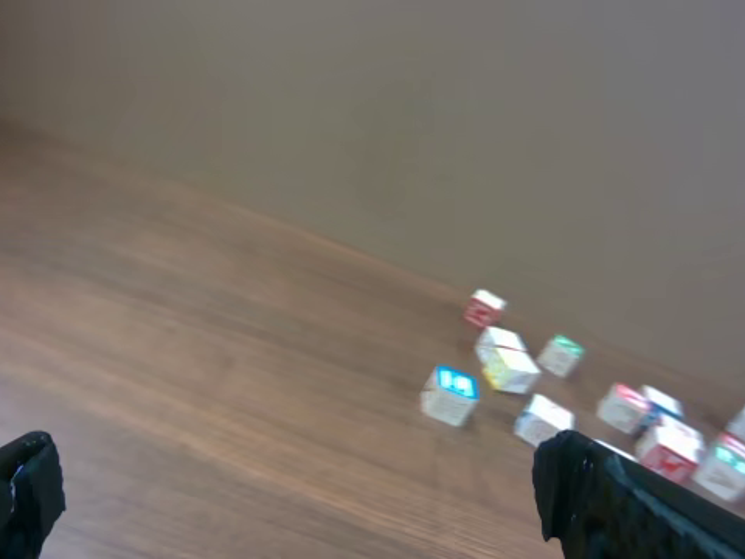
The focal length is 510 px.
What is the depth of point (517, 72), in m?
0.514
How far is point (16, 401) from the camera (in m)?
0.289
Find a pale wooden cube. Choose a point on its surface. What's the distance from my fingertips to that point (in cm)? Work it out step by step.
Where the fingertips would meet: at (302, 459), depth ≈ 9.5 cm
Pale wooden cube: at (545, 418), depth ≈ 39.6 cm
Forward = object depth - fingertip depth = 39.6 - 9.5 = 30.1 cm
Right of the fingertips ≈ 18.9 cm
Down from the fingertips ≈ 7.5 cm
Straight-line distance = sqrt(forward^2 + right^2 + down^2) = sqrt(30.1^2 + 18.9^2 + 7.5^2) = 36.3 cm
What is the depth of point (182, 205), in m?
0.580
